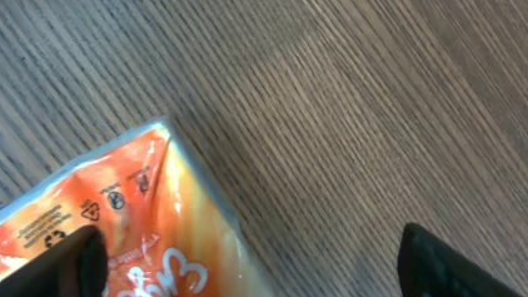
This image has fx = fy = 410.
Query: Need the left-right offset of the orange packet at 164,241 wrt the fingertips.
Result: Best guess: 0.019 m left.
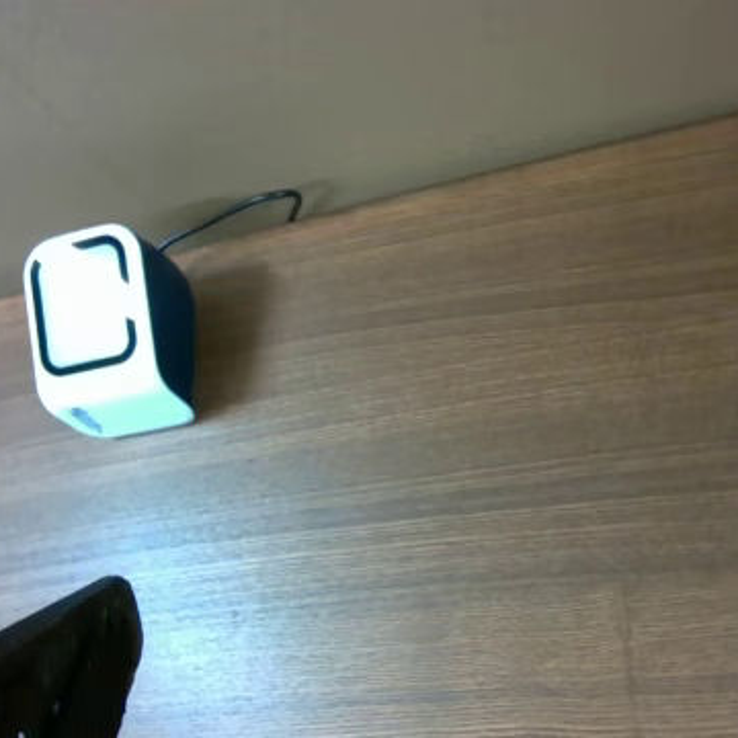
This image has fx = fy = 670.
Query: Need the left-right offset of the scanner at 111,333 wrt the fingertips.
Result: Best guess: 0.222 m left.
